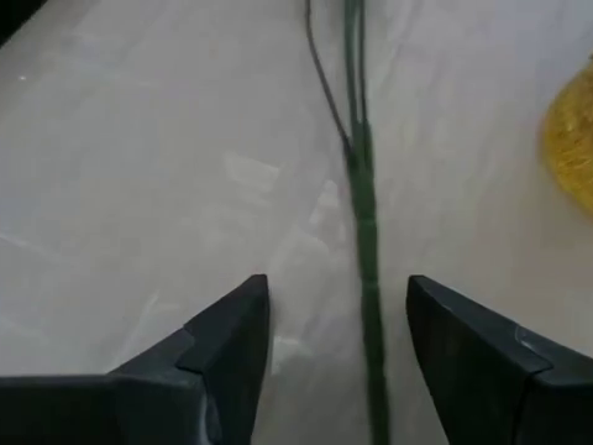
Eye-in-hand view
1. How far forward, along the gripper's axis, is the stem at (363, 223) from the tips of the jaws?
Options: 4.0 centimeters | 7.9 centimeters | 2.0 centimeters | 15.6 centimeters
2.0 centimeters
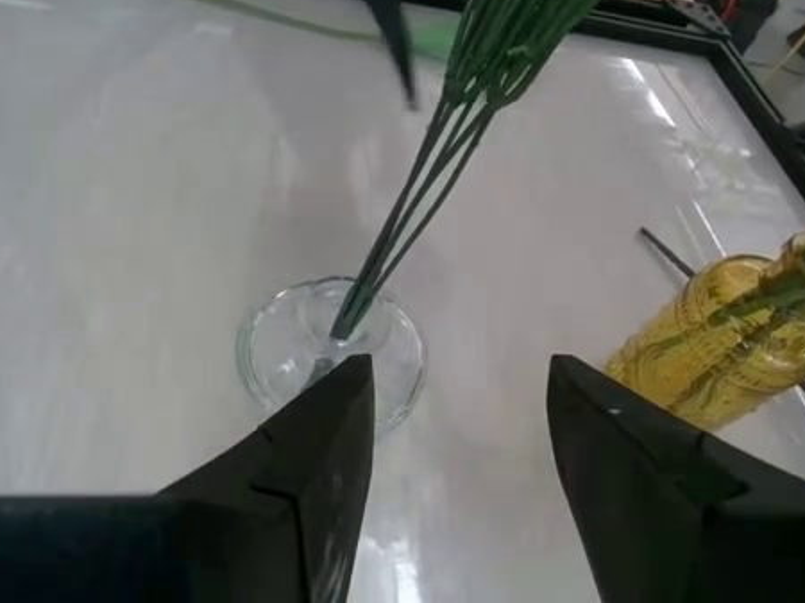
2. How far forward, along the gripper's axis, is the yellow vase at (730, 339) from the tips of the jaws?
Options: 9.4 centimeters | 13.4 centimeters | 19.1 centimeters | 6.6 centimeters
13.4 centimeters
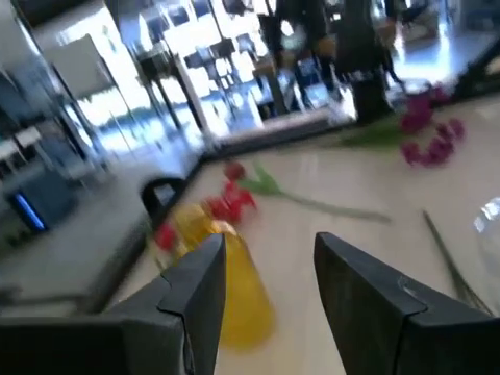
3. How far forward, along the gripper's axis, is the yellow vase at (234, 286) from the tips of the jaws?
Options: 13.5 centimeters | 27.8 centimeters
13.5 centimeters
